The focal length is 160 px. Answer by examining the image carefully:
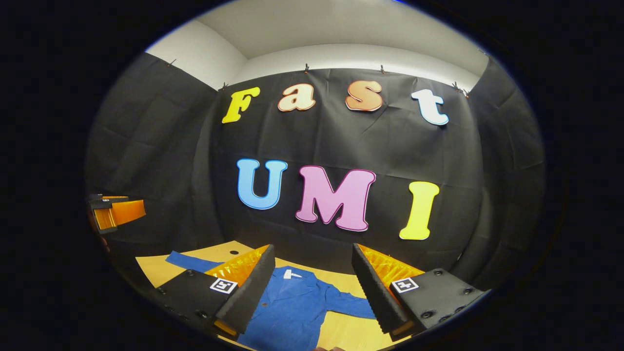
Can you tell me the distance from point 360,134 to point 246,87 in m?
0.885

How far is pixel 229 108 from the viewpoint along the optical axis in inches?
35.04

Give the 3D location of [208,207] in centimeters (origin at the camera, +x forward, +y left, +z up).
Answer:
(87.1, 70.3, -21.4)

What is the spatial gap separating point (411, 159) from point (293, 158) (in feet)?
1.810

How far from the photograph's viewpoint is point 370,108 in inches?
25.69

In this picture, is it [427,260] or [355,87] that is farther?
[355,87]

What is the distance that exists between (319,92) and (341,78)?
17.6 cm

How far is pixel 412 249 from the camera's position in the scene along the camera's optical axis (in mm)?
546

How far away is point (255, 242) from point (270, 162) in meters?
0.564

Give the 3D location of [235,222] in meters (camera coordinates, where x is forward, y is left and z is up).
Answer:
(0.890, 0.502, -0.316)

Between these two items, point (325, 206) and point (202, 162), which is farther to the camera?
point (202, 162)

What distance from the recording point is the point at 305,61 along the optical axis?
2.679 feet

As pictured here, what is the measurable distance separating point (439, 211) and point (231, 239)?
1240 millimetres

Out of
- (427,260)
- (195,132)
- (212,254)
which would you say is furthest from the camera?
(195,132)

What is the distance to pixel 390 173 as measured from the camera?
60.2 centimetres

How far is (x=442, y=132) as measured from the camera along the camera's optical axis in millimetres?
528

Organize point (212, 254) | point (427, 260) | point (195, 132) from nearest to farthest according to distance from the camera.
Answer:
point (427, 260) → point (212, 254) → point (195, 132)

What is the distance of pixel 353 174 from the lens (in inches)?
25.42

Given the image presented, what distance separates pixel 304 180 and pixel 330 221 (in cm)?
24.4

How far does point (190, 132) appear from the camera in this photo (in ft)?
2.557

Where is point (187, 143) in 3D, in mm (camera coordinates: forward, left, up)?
(776, 843, 277)

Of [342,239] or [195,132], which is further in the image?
[195,132]

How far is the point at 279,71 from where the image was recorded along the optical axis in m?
0.863
